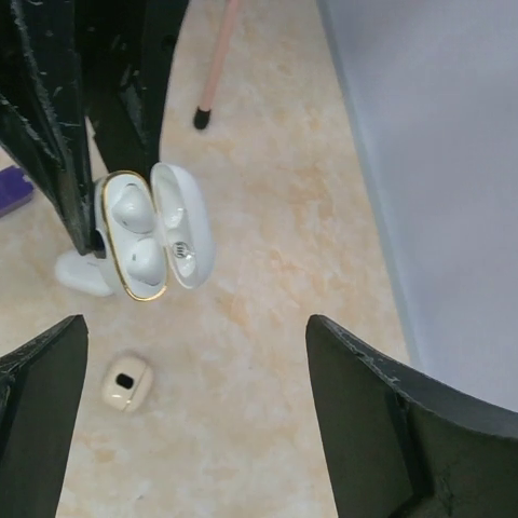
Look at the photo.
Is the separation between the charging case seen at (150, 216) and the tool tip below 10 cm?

Yes.

